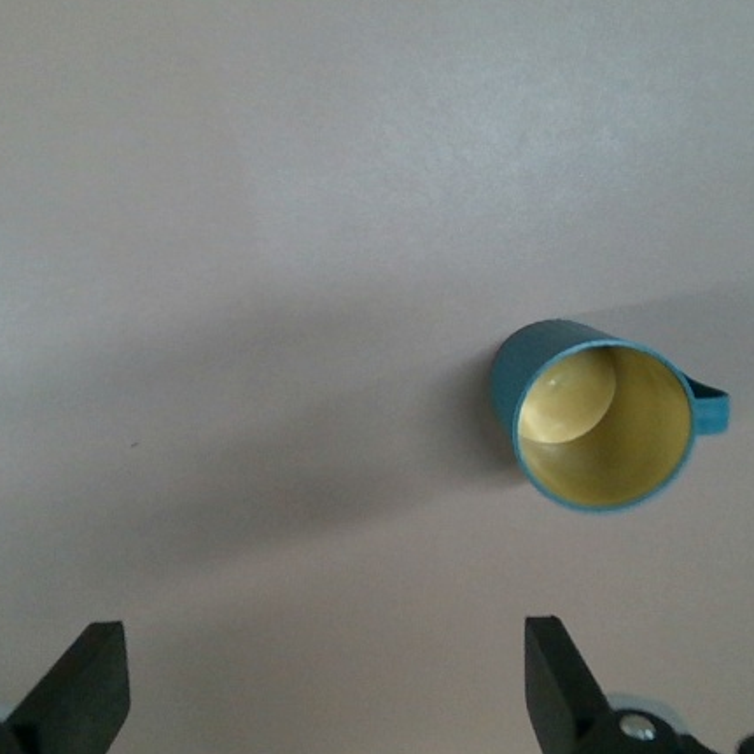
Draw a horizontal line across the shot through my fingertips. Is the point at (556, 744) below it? Yes.
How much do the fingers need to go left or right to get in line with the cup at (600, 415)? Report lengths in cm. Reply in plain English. The TCP must translate sideways to align with the cup at (600, 415), by 14.8 centimetres right.
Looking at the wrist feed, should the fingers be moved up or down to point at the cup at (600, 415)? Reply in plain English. To aim directly at the cup at (600, 415), the end effector must shift, in its own camera frame, up.
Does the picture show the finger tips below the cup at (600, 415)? Yes.
